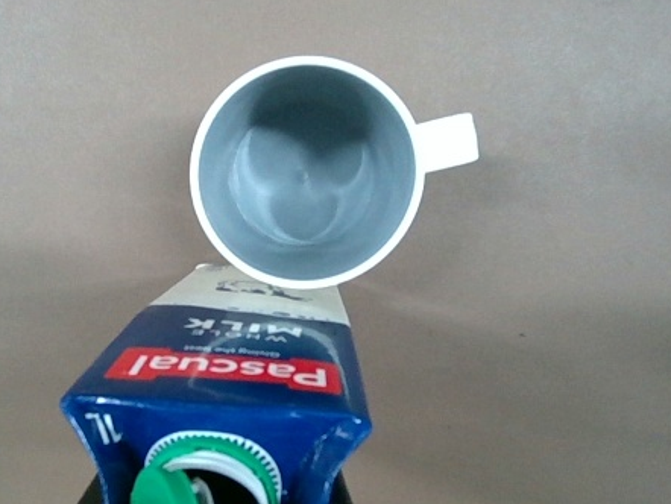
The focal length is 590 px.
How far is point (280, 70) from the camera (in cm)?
20.4
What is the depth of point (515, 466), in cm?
32.3
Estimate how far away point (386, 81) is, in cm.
28.8
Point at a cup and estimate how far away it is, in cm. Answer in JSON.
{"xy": [311, 158], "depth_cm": 29.5}
